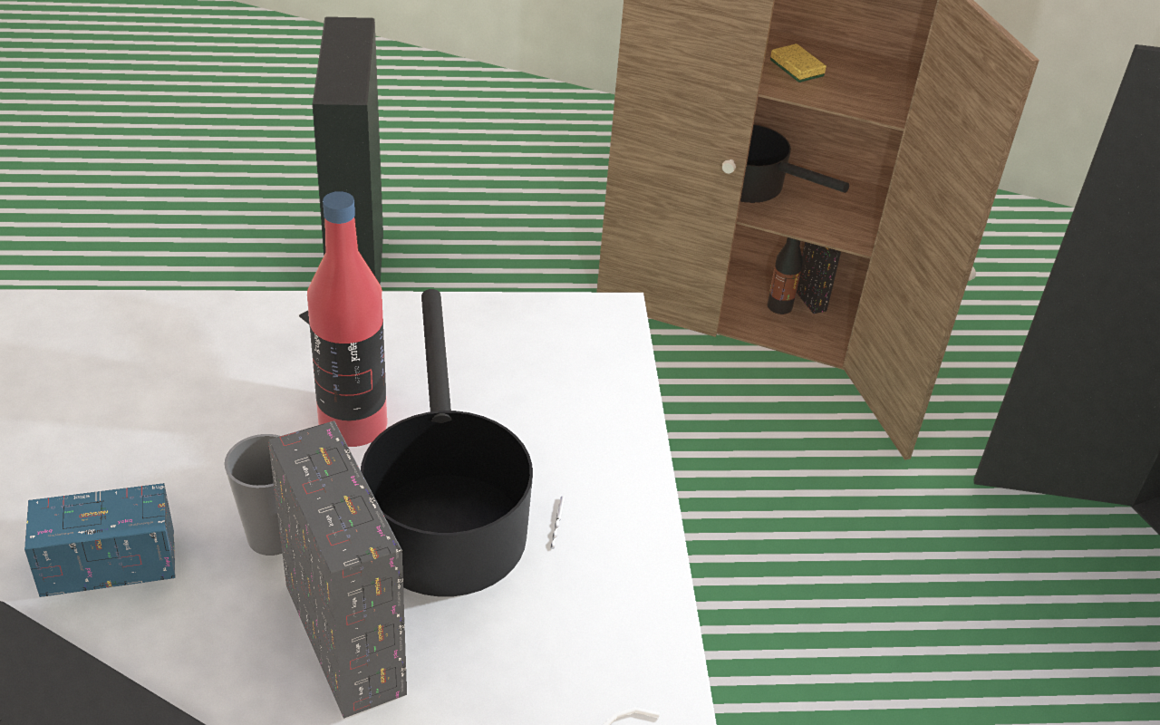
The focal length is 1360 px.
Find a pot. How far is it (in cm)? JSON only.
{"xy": [450, 485], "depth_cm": 144.8}
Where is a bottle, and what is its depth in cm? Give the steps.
Location: (347, 331)
Opposite edges: (309, 320), (382, 317)
Span in pixels = √((382 − 309)² + (320 − 317)²) = 73 px
True span ≈ 7.4 cm
Depth = focal length × true span ÷ span in pixels = 1360 × 7.4 ÷ 73 = 137.9 cm
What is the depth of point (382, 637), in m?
1.180
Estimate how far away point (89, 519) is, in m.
1.292
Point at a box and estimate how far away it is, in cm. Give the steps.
Location: (100, 539)
Opposite edges: (93, 492), (105, 587)
Span in pixels = √((105 − 93)² + (587 − 492)²) = 96 px
True span ≈ 9.2 cm
Depth = focal length × true span ÷ span in pixels = 1360 × 9.2 ÷ 96 = 130.3 cm
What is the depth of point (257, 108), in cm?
367.5
